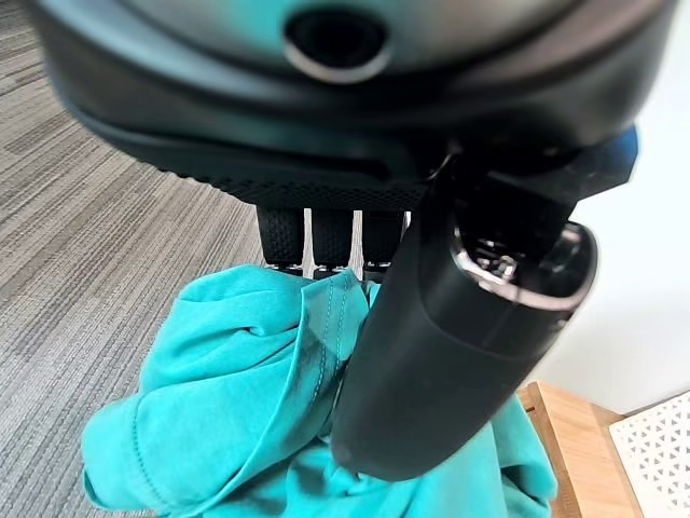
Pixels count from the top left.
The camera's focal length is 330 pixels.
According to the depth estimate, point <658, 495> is 0.31 metres from the camera.
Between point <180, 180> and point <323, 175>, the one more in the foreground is point <323, 175>.
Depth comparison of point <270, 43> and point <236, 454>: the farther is point <236, 454>.
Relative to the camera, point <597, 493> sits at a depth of 0.30 metres.
